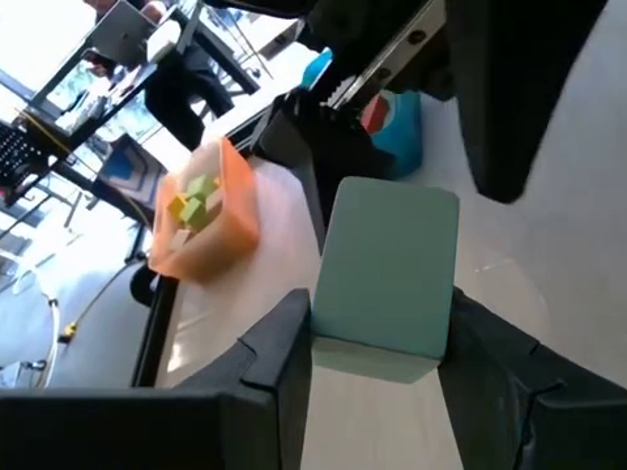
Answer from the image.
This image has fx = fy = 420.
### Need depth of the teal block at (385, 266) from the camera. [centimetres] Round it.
9

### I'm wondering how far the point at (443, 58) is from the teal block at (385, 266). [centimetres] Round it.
11

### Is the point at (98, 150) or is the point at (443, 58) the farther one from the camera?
point at (98, 150)

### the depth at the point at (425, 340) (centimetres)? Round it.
8

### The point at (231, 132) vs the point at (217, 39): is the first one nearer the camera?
yep

